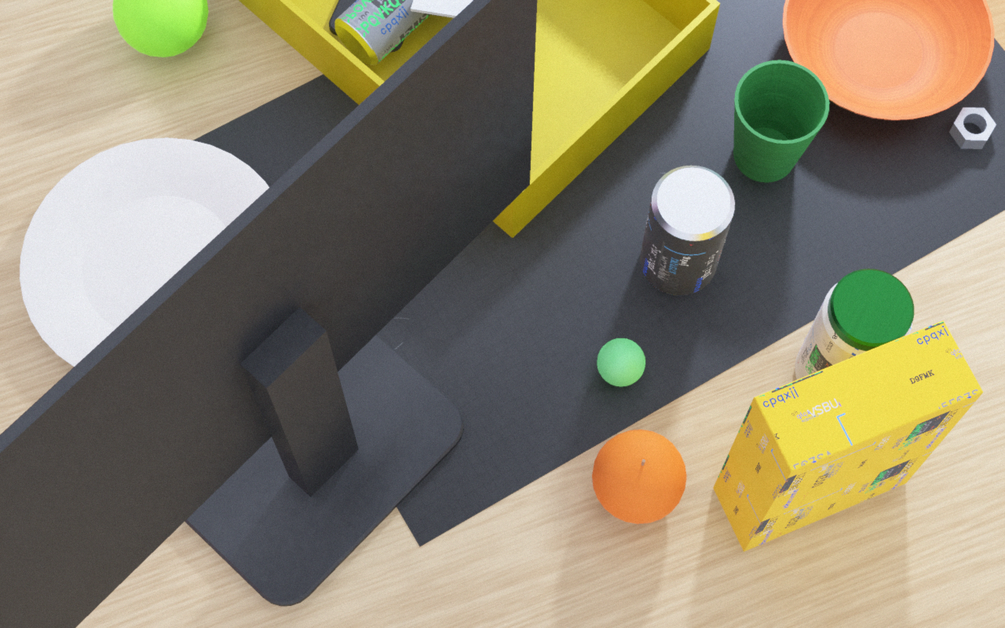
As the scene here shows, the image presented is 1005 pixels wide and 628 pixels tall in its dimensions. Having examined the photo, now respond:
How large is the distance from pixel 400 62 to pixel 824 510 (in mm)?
546

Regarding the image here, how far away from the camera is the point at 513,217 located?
1.38 m

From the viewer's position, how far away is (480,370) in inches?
54.21

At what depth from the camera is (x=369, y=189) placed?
1.06 meters

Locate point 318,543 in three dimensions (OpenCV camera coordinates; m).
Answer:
(-0.147, 0.183, 1.312)

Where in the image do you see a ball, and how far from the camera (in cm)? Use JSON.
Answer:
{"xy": [621, 362], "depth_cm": 133.9}

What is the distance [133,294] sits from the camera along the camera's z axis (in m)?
1.40

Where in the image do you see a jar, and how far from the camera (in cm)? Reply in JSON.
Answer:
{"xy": [856, 319], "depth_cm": 123.4}

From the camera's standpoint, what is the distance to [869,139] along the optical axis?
1.46 meters

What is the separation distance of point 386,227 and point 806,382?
12.09 inches

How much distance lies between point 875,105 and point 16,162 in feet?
2.49

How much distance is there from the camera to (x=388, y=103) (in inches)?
38.87

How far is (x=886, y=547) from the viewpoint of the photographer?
1.32 meters

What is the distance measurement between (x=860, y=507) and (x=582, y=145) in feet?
1.24

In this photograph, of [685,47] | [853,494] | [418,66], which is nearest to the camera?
[418,66]

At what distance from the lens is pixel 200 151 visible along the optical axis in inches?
56.38

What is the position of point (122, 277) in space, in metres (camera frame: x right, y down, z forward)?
(-0.324, -0.031, 1.403)

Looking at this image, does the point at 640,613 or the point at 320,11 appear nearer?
the point at 640,613

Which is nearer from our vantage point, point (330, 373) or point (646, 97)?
point (330, 373)
